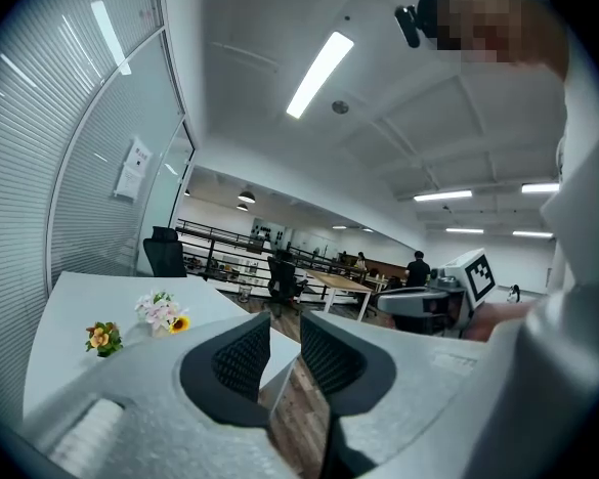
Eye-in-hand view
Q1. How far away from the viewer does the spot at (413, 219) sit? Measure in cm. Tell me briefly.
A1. The spot at (413, 219) is at a depth of 504.9 centimeters.

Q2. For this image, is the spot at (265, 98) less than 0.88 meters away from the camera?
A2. no

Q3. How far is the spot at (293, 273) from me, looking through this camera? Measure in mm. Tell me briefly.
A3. The distance between the lens and the spot at (293, 273) is 2262 millimeters.

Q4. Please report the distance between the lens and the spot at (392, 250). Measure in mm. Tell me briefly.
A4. In this image, the depth of the spot at (392, 250) is roughly 5670 millimeters.

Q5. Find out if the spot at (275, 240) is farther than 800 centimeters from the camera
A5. no

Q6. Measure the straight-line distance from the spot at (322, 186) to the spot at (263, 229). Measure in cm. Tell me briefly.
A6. The distance of the spot at (322, 186) from the spot at (263, 229) is about 200.1 centimeters.

